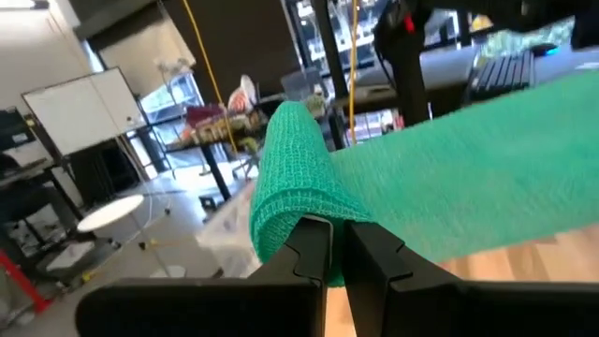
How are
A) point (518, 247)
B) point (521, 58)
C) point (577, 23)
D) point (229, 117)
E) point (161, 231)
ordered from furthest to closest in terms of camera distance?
point (161, 231) → point (229, 117) → point (521, 58) → point (518, 247) → point (577, 23)

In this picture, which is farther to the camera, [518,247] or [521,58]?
[521,58]

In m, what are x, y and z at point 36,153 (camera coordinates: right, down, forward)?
(-2.469, -0.174, 2.784)

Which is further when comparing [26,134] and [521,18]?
[26,134]

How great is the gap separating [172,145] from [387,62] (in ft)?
8.622

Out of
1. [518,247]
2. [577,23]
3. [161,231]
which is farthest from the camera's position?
[161,231]

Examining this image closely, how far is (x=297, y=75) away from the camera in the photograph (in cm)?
330.1

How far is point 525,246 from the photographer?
20.11 inches

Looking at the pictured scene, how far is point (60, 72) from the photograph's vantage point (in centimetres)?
414.7

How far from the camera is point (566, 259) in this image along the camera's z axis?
465 millimetres

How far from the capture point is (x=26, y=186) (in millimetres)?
2777

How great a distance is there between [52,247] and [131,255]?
1.127m

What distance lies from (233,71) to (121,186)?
8.719ft

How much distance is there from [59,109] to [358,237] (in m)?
5.016

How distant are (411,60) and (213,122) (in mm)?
2243

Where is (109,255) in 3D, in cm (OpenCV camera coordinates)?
(-203.6, 87.9, 316.0)

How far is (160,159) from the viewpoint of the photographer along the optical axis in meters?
5.057

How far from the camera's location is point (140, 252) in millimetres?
3016

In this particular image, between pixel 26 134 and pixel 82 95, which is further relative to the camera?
pixel 82 95

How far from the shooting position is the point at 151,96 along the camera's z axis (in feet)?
14.872

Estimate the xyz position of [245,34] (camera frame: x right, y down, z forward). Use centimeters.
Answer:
(-65.4, -159.5, 349.2)

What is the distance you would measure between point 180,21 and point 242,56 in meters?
1.021

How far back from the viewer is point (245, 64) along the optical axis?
3.642 m
